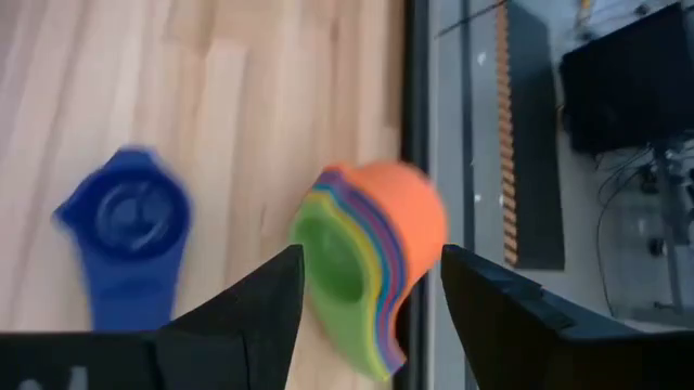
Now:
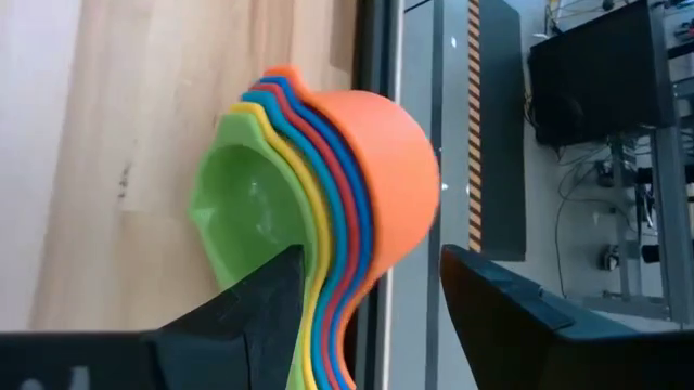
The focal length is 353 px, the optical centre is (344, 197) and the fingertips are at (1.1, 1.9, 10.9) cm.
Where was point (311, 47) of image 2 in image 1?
[371, 112]
